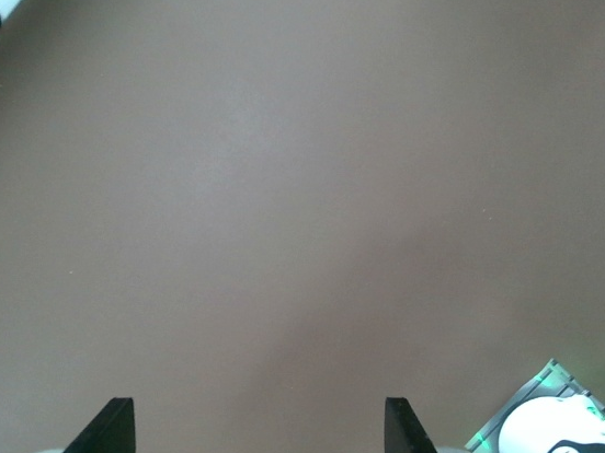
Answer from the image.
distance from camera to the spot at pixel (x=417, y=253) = 25 inches
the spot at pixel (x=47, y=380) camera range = 24 inches
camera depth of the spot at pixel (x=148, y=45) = 24 inches
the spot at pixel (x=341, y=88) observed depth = 24 inches
